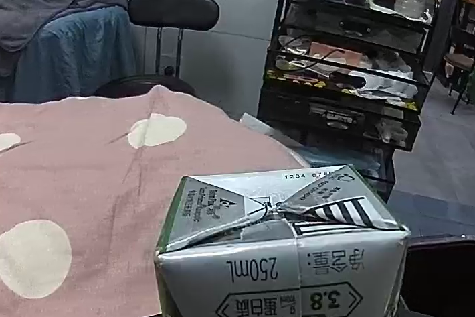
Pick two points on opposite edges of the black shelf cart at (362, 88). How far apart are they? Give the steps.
Real size ~ 35.0 cm
Edges: (269, 41), (419, 117)
Apparent size = sqrt((419 - 269)**2 + (117 - 41)**2) = 168 px
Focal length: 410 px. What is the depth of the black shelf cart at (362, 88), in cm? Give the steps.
Depth = focal length * real size / apparent size = 410 * 35.0 / 168 = 85.4 cm
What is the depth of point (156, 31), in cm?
130.4
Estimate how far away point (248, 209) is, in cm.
8.6
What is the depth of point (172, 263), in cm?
7.1
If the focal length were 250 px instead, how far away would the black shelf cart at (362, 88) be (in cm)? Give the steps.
Depth = focal length * real size / apparent size = 250 * 35.0 / 168 = 52.1 cm
